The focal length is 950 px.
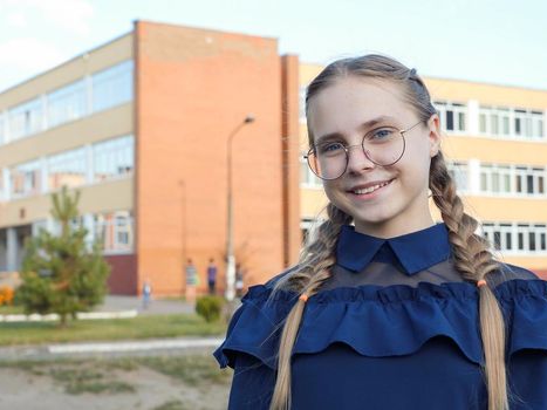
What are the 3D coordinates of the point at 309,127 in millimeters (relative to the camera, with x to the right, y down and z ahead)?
(87, -186, 2263)

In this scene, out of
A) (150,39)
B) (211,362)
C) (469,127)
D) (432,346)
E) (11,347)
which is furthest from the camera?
(469,127)

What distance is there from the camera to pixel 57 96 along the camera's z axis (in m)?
48.8

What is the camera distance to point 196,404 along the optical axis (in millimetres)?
9842

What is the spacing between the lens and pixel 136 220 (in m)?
41.2

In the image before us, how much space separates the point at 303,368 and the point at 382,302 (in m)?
0.22

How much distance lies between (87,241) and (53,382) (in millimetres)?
9890

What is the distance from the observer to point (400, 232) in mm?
2181

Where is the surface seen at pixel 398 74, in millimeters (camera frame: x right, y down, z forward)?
(287, -299, 2164)

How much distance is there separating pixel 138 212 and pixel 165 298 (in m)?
3.97

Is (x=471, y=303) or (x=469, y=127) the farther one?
(x=469, y=127)

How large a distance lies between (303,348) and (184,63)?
4054cm

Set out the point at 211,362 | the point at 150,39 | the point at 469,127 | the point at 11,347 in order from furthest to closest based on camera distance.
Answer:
the point at 469,127 → the point at 150,39 → the point at 11,347 → the point at 211,362

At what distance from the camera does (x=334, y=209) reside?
239cm

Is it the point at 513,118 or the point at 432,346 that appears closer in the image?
the point at 432,346

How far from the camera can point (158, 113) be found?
136 ft

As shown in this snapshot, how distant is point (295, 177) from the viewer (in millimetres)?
41896

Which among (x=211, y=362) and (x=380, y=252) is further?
(x=211, y=362)

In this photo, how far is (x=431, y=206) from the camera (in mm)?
2396

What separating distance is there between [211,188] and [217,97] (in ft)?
13.3

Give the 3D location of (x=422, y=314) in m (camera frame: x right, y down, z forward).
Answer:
(0.31, 0.23, 1.98)

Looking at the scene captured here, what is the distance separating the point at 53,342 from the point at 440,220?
15910mm

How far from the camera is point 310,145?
230 centimetres
